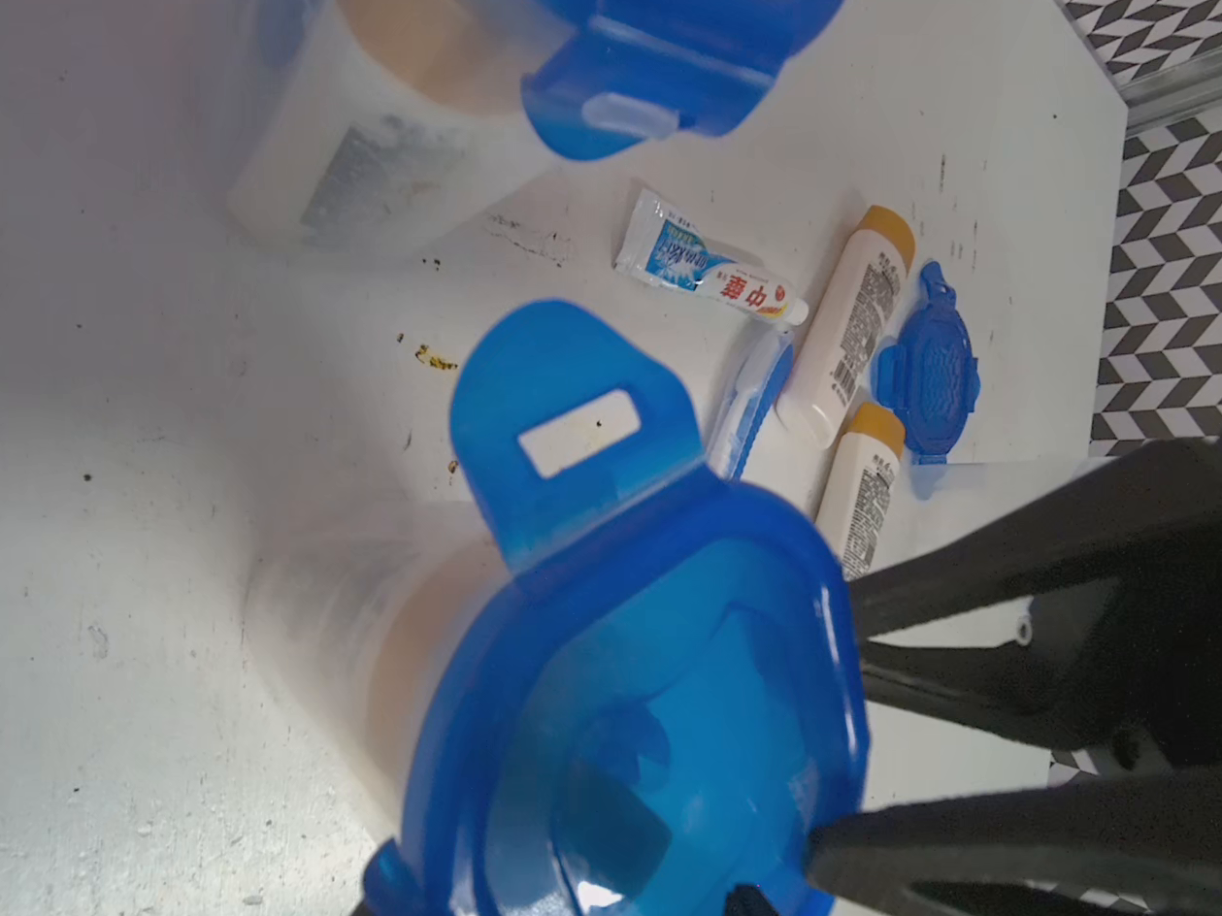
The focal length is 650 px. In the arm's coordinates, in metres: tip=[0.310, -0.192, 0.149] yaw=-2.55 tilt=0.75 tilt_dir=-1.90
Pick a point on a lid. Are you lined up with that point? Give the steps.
Lid: pixel (924, 385)
Spot straight below the gripper: (535, 905)
Offset right in the picture ≈ 0.360 m
Offset up in the picture ≈ 0.121 m
Picture right, in the arm's axes = (cos(yaw), sin(yaw)) = (cos(-2.55), sin(-2.55)) = (-0.830, -0.558)
Picture up, in the arm's axes = (-sin(yaw), cos(yaw)) = (0.558, -0.830)
Move = offset right * picture right + offset up * picture up = 0.360 * (-0.830, -0.558) + 0.121 * (0.558, -0.830) = (-0.231, -0.301) m
Goal = tip + move = (0.310, -0.192) + (-0.231, -0.301) = (0.079, -0.493) m
Length of the move = sqrt((-0.231)^2 + (-0.301)^2) = 0.379 m
Lined up (within 0.02 m)? 0.379 >= 0.02, so no
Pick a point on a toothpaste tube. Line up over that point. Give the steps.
Toothpaste tube: pixel (665, 256)
Spot straight below the gripper: (535, 905)
Offset right in the picture ≈ 0.145 m
Offset up in the picture ≈ 0.147 m
Picture right, in the arm's axes = (cos(yaw), sin(yaw)) = (cos(-2.55), sin(-2.55)) = (-0.830, -0.558)
Picture up, in the arm's axes = (-sin(yaw), cos(yaw)) = (0.558, -0.830)
Move = offset right * picture right + offset up * picture up = 0.145 * (-0.830, -0.558) + 0.147 * (0.558, -0.830) = (-0.038, -0.203) m
Goal = tip + move = (0.310, -0.192) + (-0.038, -0.203) = (0.272, -0.395) m
Length of the move = sqrt((-0.038)^2 + (-0.203)^2) = 0.207 m
Already lined up (within 0.02 m)? 0.207 >= 0.02, so no
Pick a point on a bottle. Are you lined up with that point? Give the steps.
Bottle: pixel (878, 252)
Spot straight below the gripper: (535, 905)
Offset right in the picture ≈ 0.280 m
Offset up in the picture ≈ 0.172 m
Picture right, in the arm's axes = (cos(yaw), sin(yaw)) = (cos(-2.55), sin(-2.55)) = (-0.830, -0.558)
Picture up, in the arm's axes = (-sin(yaw), cos(yaw)) = (0.558, -0.830)
Move = offset right * picture right + offset up * picture up = 0.280 * (-0.830, -0.558) + 0.172 * (0.558, -0.830) = (-0.136, -0.299) m
Goal = tip + move = (0.310, -0.192) + (-0.136, -0.299) = (0.174, -0.491) m
Length of the move = sqrt((-0.136)^2 + (-0.299)^2) = 0.328 m
Lined up (within 0.02 m)? 0.328 >= 0.02, so no
